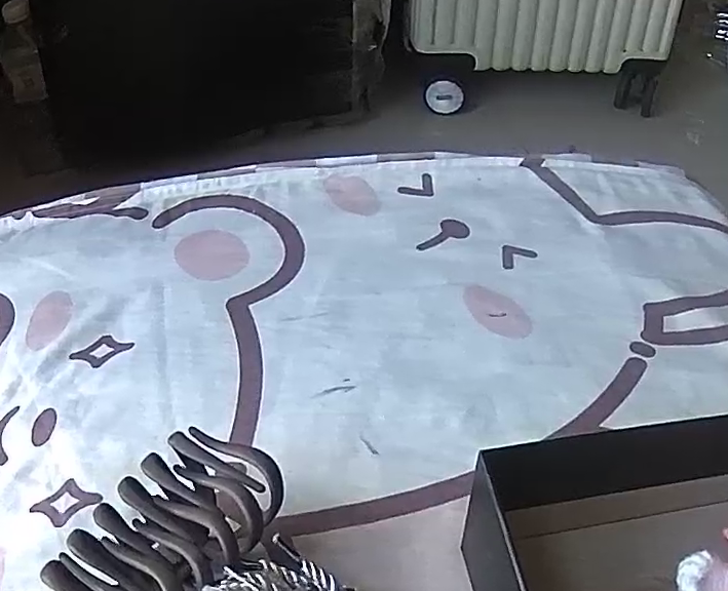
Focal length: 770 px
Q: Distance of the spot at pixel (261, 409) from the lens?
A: Maybe 37.5 cm.
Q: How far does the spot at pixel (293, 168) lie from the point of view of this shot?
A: Maybe 52.0 cm.
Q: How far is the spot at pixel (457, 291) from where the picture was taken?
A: Looks like 44.1 cm.
